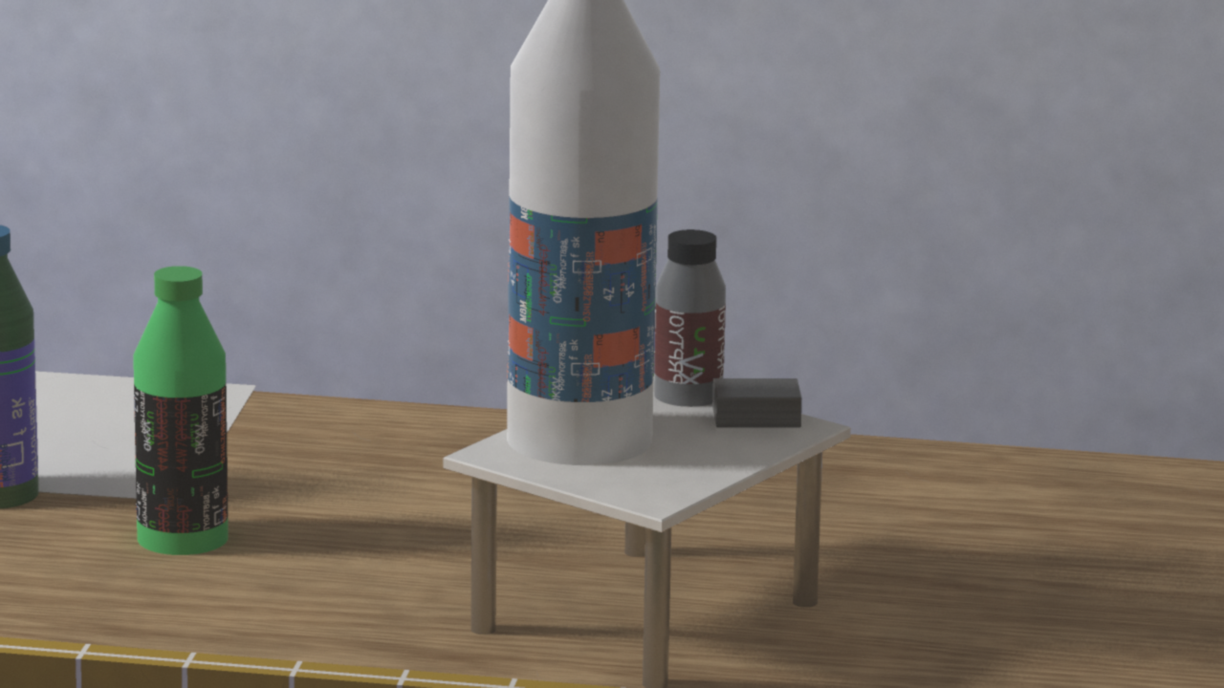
- Is the bottle at [689, 321] nearer than 1 m to the camera or not?
- No
- How far into the scene is the block at [756, 402], counting from the camera?
- 2.69 m
- Please determine whether the spot at [308, 591] is closer to the camera than the spot at [1060, 292].
- Yes
